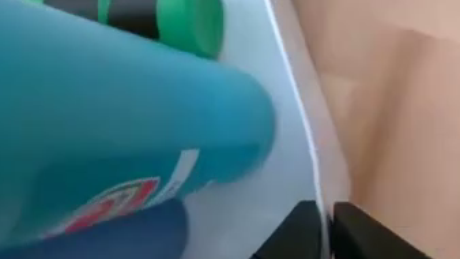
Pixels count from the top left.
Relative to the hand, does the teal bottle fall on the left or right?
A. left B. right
A.
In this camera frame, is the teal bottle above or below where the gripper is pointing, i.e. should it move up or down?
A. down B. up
B.
